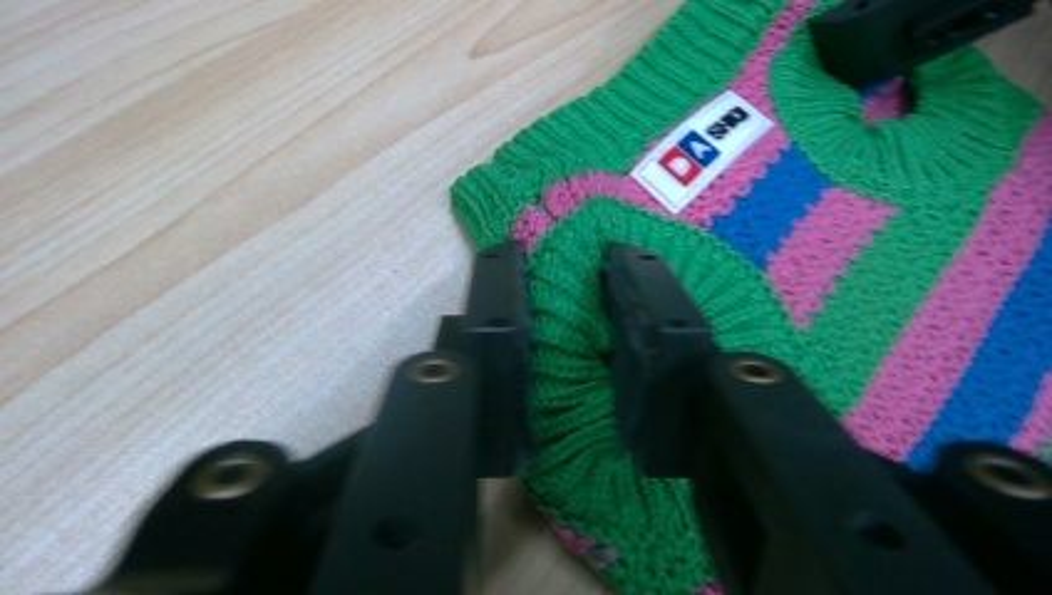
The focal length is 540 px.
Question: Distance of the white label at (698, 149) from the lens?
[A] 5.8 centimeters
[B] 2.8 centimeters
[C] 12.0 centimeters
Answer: C

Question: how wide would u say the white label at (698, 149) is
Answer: 1.4 centimeters.

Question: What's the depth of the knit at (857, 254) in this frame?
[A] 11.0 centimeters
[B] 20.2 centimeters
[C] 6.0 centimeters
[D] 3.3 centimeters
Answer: A

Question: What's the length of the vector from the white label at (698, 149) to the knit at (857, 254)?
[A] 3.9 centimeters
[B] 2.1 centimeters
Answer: A

